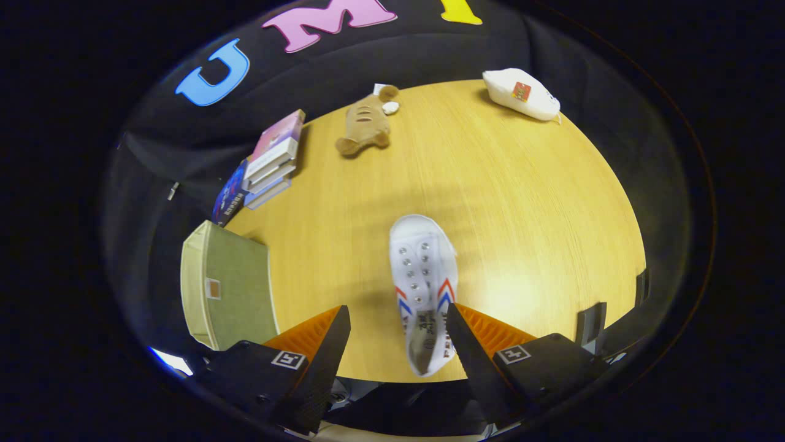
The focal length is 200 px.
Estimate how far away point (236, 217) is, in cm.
51.7
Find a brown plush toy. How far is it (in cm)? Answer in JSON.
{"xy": [366, 123], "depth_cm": 37.0}
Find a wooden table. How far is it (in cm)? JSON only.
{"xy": [539, 202], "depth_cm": 25.4}
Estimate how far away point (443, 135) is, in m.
0.36
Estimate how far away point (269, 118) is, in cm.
56.2
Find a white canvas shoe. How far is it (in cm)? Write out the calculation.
Location: (422, 276)
Opposite edges: (397, 298), (456, 291)
Size in pixels = sqrt((456 - 397)^2 + (298 - 291)^2) = 59 px
Actual size: about 6.7 cm
Depth = focal length * actual size / size in pixels = 200 * 6.7 / 59 = 22.7 cm
